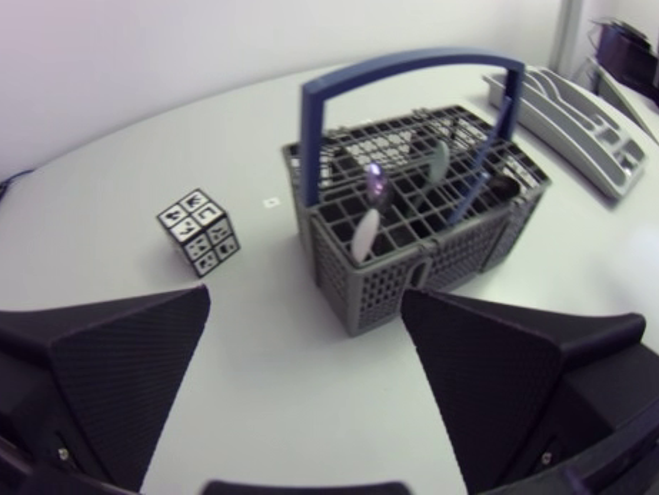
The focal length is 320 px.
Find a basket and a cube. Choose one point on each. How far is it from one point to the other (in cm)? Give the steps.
Basket: pixel (433, 231), depth ≈ 22.2 cm
Cube: pixel (200, 232), depth ≈ 30.8 cm
Gap in the image plane ≈ 19.6 cm
Depth gap = 30.8 - 22.2 = 8.6 cm
Distance = √(gap in the image plane² + depth gap²) = √(19.6² + 8.6²) = 21.4 cm
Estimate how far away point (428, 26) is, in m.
0.743
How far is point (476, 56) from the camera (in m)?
0.200
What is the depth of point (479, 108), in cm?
55.2
